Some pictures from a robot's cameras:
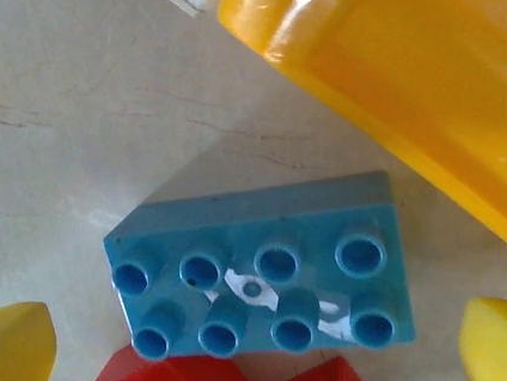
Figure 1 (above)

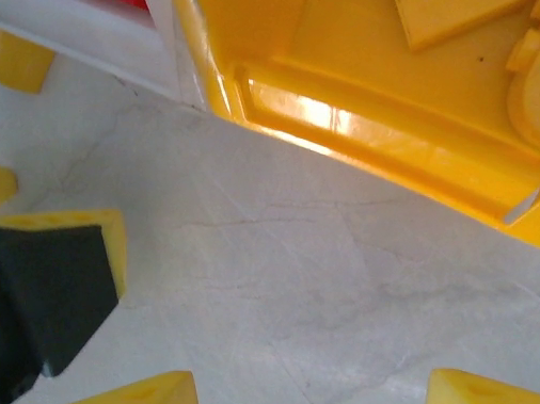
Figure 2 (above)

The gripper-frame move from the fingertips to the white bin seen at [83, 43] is 83 millimetres left, 68 millimetres up and 100 millimetres forward.
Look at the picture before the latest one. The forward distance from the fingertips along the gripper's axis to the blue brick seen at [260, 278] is 8 millimetres.
